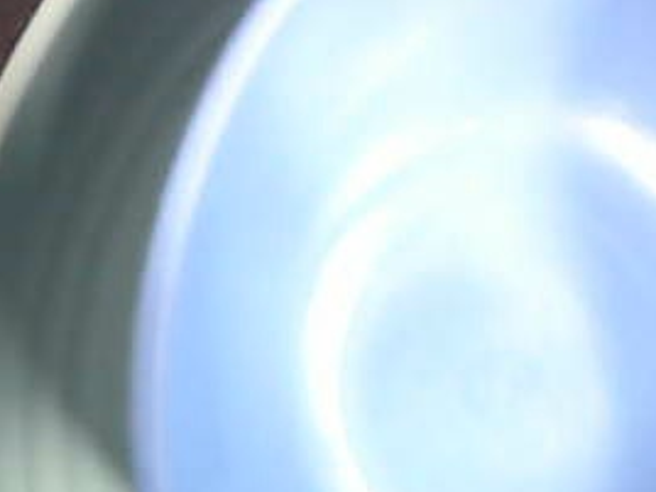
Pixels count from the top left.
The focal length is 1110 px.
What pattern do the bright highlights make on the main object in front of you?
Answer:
Curved, ring-like bands
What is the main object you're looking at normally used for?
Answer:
It is normally used for holding or serving food.
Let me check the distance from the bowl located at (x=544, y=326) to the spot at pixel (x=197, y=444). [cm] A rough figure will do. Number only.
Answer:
6
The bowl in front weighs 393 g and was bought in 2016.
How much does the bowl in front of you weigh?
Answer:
The bowl weighs 393 g.
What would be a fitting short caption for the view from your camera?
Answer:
Blurry close-up of a blue bowl
